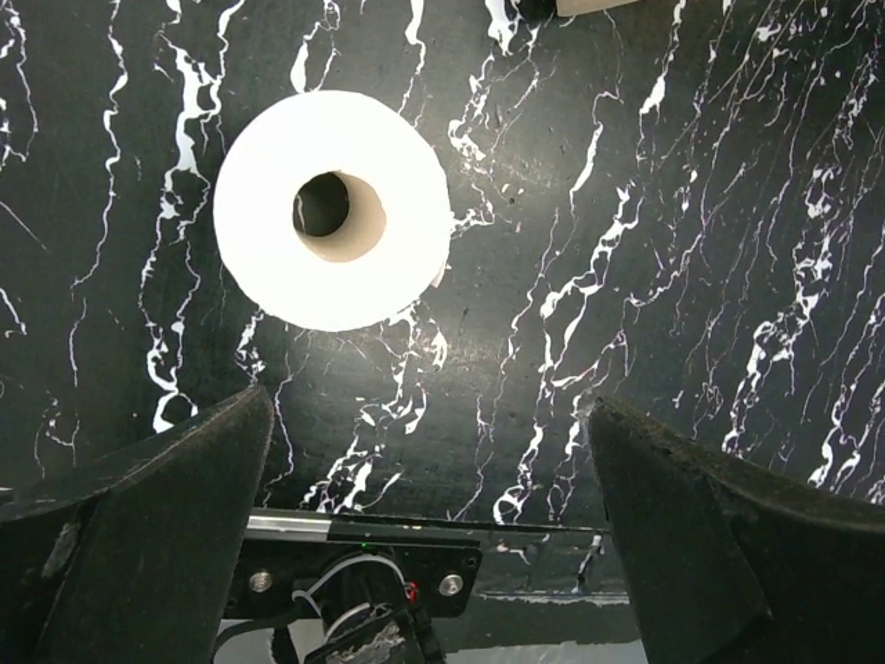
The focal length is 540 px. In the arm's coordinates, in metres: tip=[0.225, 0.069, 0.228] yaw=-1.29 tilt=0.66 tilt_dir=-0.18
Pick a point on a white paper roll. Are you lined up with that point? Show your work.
White paper roll: pixel (346, 280)
Spot straight below the gripper: (351, 311)
Error right in the picture ≈ -0.002 m
Error up in the picture ≈ 0.014 m
Picture right, in the arm's axes = (cos(yaw), sin(yaw)) = (cos(-1.29), sin(-1.29)) = (0.277, -0.961)
Picture up, in the arm's axes = (-sin(yaw), cos(yaw)) = (0.961, 0.277)
Move = error right × picture right + error up × picture up = -0.002 × (0.277, -0.961) + 0.014 × (0.961, 0.277) = (0.013, 0.006) m
New position = tip + move = (0.225, 0.069) + (0.013, 0.006) = (0.238, 0.075) m
Length of the move = √(0.013² + 0.006²) = 0.014 m
Lined up (within 0.02 m)? 0.014 < 0.02, so yes
